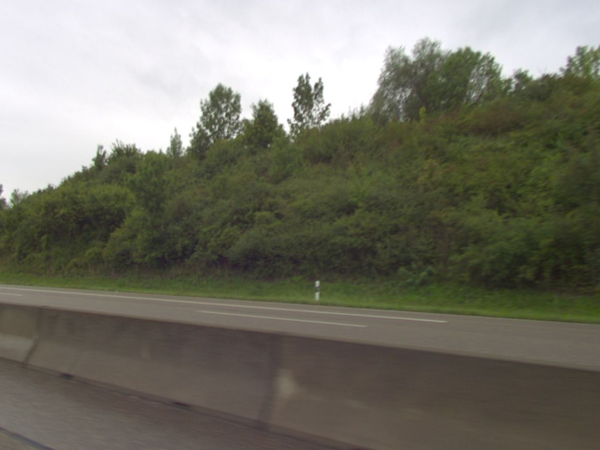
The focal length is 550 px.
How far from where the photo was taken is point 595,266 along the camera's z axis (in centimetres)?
2272

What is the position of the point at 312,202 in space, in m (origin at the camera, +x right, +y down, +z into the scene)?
(0.64, -1.34, 33.88)

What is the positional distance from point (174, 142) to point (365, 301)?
47624 millimetres

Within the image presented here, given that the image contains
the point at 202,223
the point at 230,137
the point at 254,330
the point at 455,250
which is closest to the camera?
the point at 254,330

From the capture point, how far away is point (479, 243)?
28102 millimetres

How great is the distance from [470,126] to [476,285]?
1732 cm

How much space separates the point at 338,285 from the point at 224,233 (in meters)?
9.12

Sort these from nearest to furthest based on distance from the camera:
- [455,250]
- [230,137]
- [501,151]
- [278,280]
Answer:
[455,250]
[278,280]
[501,151]
[230,137]

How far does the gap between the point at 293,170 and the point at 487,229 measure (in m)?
18.0

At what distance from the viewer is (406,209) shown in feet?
99.1

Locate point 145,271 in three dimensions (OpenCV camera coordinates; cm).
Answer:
(-1117, 329, 3901)

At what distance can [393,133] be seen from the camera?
44837 millimetres

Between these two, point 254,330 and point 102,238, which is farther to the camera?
point 102,238

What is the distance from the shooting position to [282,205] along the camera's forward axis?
113 feet

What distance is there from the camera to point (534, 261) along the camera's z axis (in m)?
24.0

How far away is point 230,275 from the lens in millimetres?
33943

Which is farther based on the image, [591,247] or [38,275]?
[38,275]

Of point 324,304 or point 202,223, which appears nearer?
point 324,304

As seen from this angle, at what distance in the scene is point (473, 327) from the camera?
16476 mm

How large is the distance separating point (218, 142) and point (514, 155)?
3142cm

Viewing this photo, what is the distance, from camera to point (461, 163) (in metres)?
35.9

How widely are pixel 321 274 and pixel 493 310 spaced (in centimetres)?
995

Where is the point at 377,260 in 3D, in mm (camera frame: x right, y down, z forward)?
(3788, 1755, 28630)
